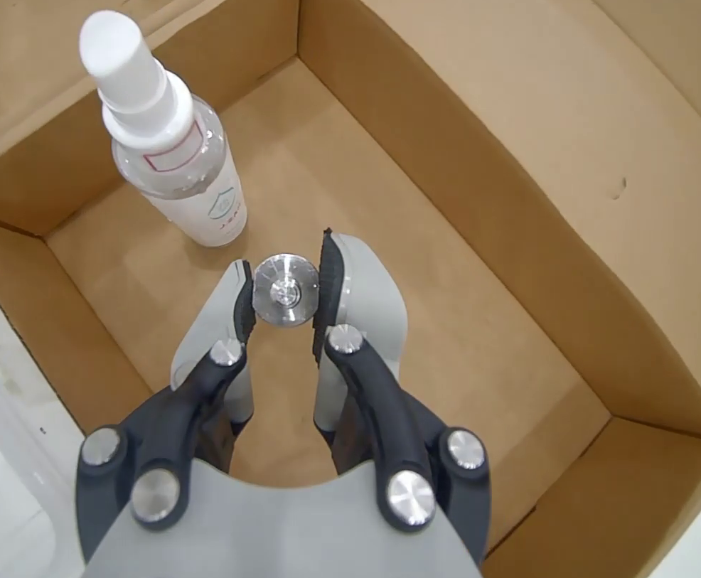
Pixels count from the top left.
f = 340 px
Seen from the camera, the spot at column 112, row 286 lies at a depth of 18.0 cm.
Straight-line distance, the spot at column 628, row 367 to the spot at column 561, row 16: 21.9 cm.
Of the two, the spot at column 293, row 22 and the spot at column 498, row 468, the one nearest the camera is the spot at column 293, row 22.
